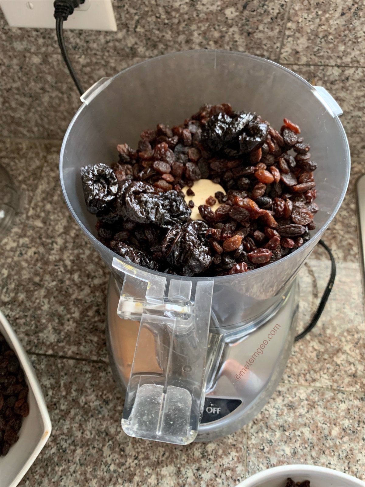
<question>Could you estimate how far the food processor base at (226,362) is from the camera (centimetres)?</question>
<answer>42.6 centimetres</answer>
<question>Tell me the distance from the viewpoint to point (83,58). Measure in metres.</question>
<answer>0.485 metres</answer>
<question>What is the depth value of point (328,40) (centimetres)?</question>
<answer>45.3 centimetres</answer>
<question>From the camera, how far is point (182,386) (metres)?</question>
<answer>0.338 metres</answer>
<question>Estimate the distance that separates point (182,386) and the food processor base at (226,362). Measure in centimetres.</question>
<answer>9.4 centimetres</answer>
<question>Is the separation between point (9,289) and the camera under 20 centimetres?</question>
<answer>nope</answer>
